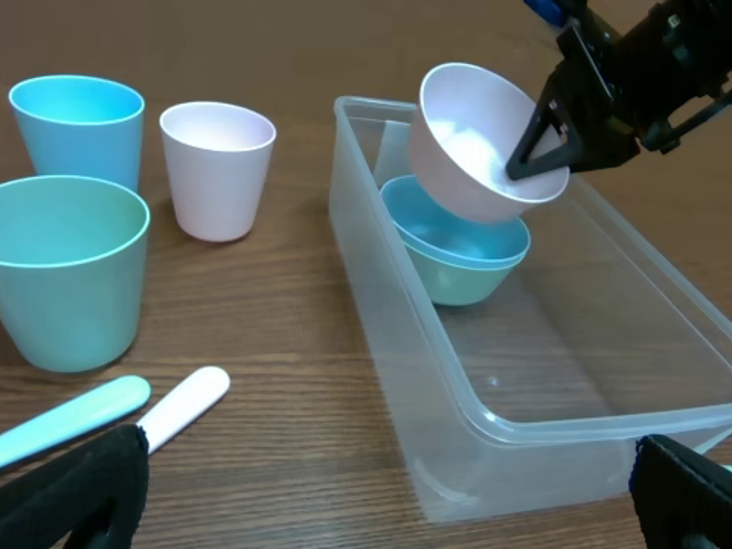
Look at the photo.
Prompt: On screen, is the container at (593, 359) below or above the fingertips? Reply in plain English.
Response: The container at (593, 359) appears above the fingertips in the image.

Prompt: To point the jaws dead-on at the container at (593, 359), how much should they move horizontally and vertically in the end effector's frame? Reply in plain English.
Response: Shift 15.0 cm right and 14.7 cm down.

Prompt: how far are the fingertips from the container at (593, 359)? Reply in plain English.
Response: Looks like 31.5 cm.

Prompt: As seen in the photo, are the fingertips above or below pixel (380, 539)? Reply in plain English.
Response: In the photo, the fingertips are above pixel (380, 539).

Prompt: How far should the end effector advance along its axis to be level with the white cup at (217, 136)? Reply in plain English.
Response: That'd be 30.8 cm.

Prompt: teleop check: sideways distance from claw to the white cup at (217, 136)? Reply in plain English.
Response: 13.3 cm left, roughly.

